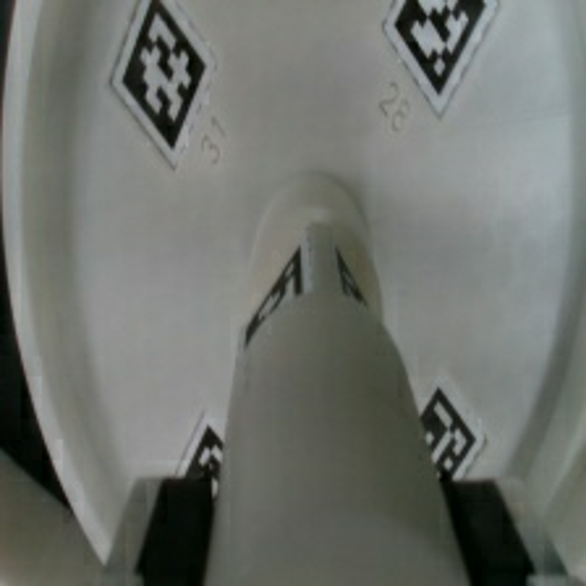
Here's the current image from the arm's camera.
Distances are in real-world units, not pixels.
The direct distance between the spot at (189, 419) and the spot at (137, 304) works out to 1.3 in.
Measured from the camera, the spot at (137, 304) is 6.1 in away.
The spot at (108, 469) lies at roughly 6.6 in from the camera.
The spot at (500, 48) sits 5.2 in from the camera.
